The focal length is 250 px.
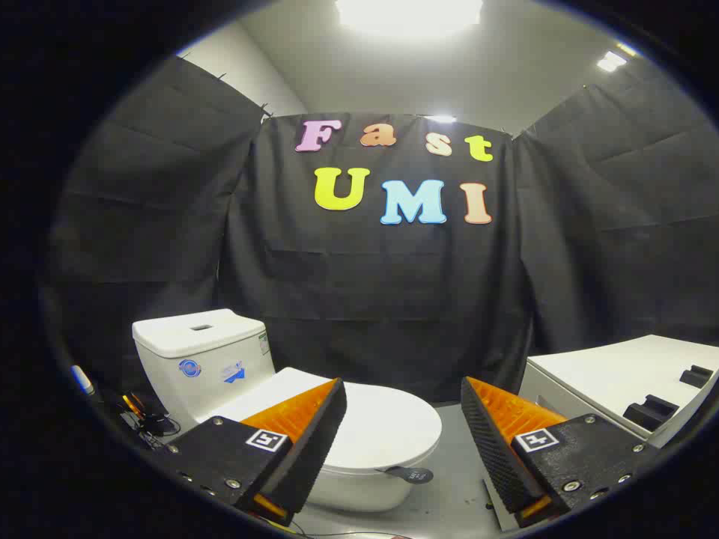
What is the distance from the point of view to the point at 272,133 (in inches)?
53.18

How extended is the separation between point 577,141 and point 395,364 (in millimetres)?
1701

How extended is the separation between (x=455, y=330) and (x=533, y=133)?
1535mm

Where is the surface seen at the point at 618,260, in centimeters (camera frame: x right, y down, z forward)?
(98.8, -6.1, 55.3)

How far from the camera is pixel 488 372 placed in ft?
3.767

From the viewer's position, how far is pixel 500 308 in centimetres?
116.8

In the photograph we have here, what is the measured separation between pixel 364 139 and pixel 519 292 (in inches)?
55.89

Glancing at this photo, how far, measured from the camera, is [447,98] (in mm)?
2043

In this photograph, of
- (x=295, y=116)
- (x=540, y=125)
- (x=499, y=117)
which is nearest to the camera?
(x=540, y=125)

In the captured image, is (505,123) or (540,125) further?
(505,123)

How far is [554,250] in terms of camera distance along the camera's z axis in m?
0.920

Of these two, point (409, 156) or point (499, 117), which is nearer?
point (409, 156)

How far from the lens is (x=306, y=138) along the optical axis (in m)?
1.381

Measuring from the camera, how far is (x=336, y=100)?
7.898 ft

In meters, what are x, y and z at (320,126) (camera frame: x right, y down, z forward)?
(-0.329, -1.103, 1.401)

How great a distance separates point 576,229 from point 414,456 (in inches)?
47.04

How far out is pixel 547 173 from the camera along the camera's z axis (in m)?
0.975
